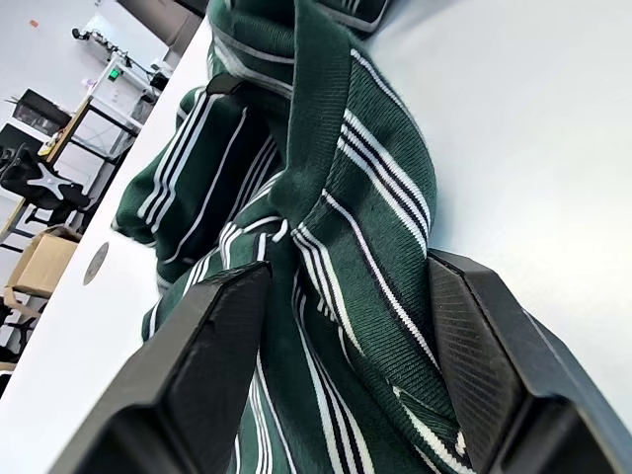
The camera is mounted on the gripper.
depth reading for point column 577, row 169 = 9.9 centimetres
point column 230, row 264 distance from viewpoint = 12.1 centimetres
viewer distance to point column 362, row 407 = 8.6 centimetres
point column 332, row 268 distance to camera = 10.1 centimetres
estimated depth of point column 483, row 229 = 10.7 centimetres
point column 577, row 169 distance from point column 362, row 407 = 10.3 centimetres
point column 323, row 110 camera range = 9.8 centimetres
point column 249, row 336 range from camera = 8.3 centimetres
